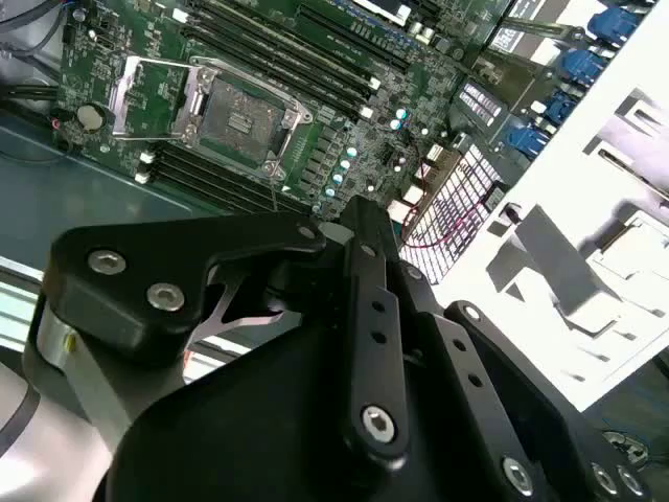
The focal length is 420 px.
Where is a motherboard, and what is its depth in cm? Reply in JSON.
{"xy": [237, 105], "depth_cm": 33.0}
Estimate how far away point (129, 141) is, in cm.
35.3
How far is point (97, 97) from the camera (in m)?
0.34
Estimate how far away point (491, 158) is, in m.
0.26
